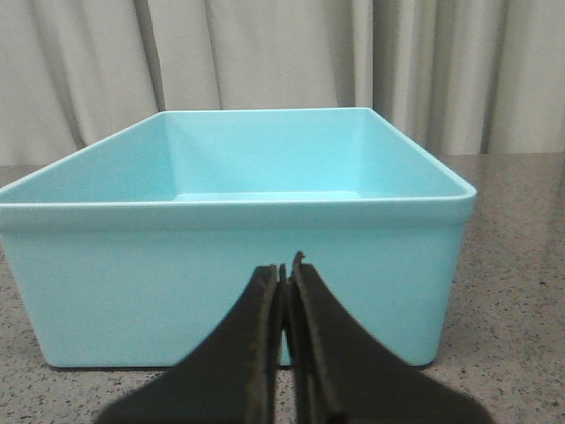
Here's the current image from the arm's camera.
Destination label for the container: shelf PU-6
Input: If I'm looking through this camera, how far away is the box at pixel x=230, y=283? Roughly is fine.
Output: roughly 22 centimeters
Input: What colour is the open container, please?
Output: Light turquoise blue
Input: How far from the camera would you say the point at x=138, y=366 is? Roughly is fine.
Output: roughly 24 centimeters
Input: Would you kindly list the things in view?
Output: An open container, a speckled surface, a pale curtain-like backdrop and dark gripper fingers.
Input: quick q: the point at x=509, y=213 farther from cam than the point at x=418, y=241? Yes or no?
Output: yes
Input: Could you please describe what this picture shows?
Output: An open, rectangular container sits on a speckled surface in front of a pale curtain-like backdrop, with dark gripper fingers reaching in from the bottom.
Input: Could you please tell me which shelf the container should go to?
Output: The container should go to shelf PU-6.
